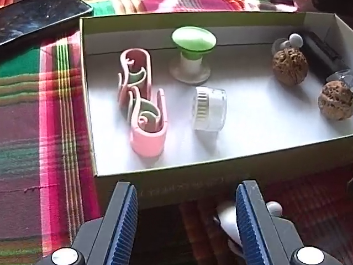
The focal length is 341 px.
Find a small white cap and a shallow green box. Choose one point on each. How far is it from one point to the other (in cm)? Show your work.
Small white cap: pixel (209, 108), depth ≈ 20.5 cm
Shallow green box: pixel (240, 171), depth ≈ 17.3 cm
Gap in the image plane ≈ 3.5 cm
Depth gap = 20.5 - 17.3 = 3.2 cm
Total distance = √(gap in the image plane² + depth gap²) = √(3.5² + 3.2²) = 4.7 cm
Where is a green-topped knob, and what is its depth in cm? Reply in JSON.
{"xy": [192, 52], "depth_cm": 23.8}
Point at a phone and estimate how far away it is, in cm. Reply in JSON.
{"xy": [8, 30], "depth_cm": 27.0}
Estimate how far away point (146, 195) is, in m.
0.17
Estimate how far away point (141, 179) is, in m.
0.15
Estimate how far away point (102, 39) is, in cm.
26.1
